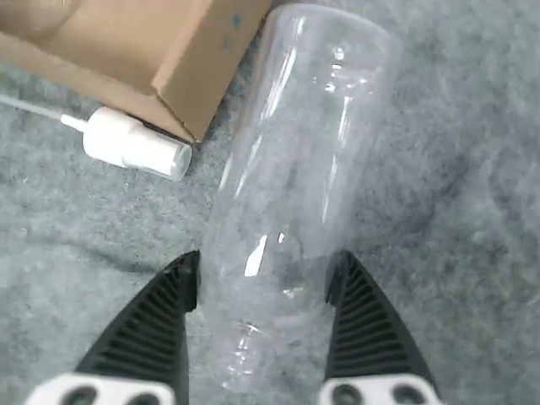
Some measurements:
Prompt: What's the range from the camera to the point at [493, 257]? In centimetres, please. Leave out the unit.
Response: 16

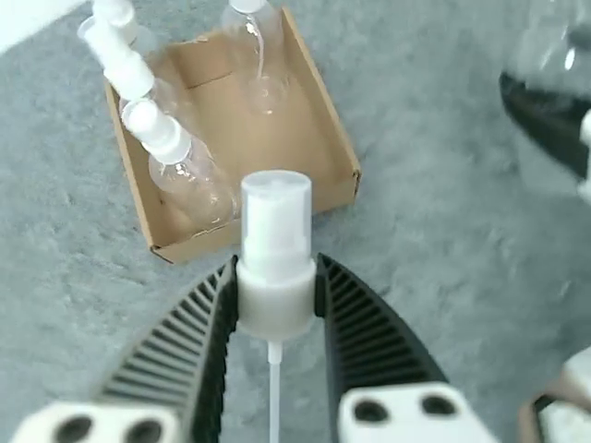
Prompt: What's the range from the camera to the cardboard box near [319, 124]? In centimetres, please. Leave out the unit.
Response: 33

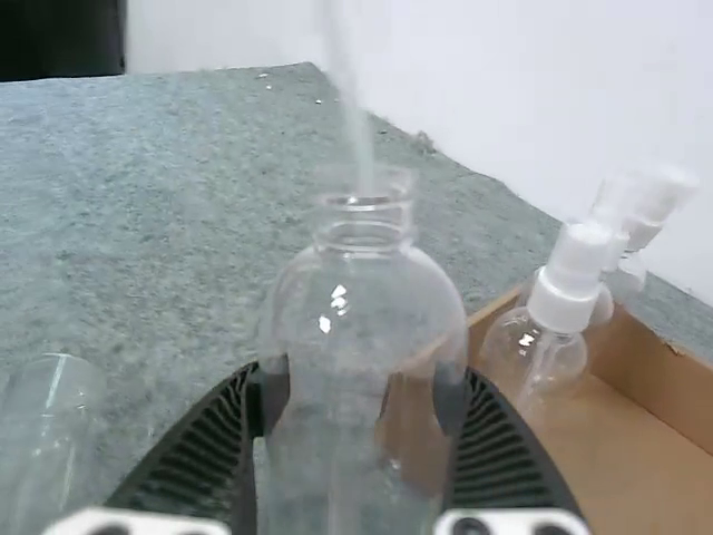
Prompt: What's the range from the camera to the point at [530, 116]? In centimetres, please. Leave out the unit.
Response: 45

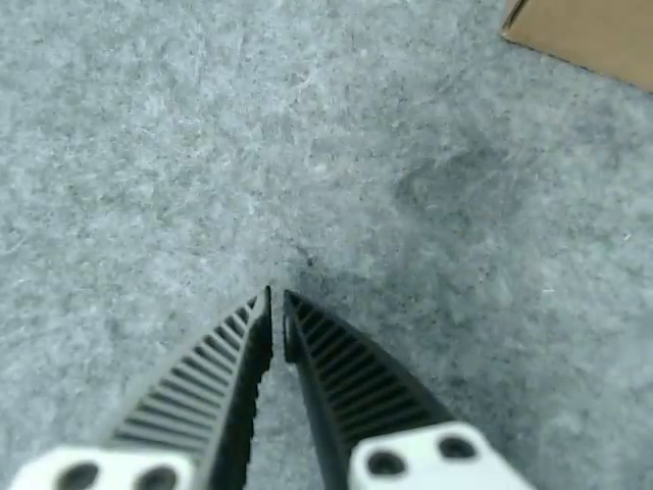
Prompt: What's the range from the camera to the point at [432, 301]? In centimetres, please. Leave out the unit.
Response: 16

